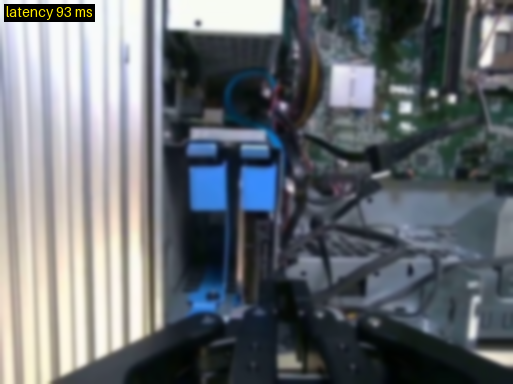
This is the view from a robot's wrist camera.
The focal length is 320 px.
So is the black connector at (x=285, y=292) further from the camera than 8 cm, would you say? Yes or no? yes
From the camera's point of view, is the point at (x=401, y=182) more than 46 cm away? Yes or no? no
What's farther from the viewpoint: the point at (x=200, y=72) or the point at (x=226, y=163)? the point at (x=200, y=72)
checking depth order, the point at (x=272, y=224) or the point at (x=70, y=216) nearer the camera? the point at (x=272, y=224)
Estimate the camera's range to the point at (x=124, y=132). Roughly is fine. roughly 33 cm
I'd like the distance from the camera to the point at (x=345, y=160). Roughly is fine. roughly 32 cm
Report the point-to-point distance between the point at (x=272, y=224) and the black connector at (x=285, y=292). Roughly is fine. roughly 5 cm
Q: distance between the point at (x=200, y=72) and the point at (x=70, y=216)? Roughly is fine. roughly 22 cm
